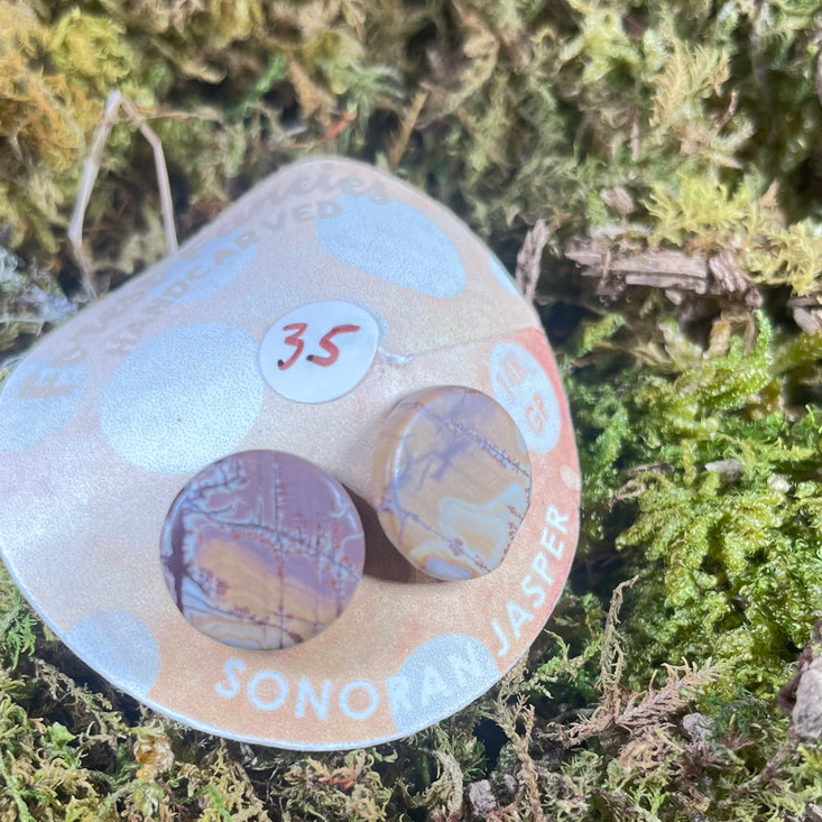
What distance separates the earring display card at 302,390 from the camera? 8.5 cm.
The polished stone at 262,548 — depth? 7.9 cm.
Camera distance of the spot at pixel 245,470? 8.0 cm.
From the viewpoint of this shot, is the spot at pixel 220,351 under 7 cm away? No.
Where along the depth axis is the spot at pixel 145,648, counting from the camera? 8.5 cm.
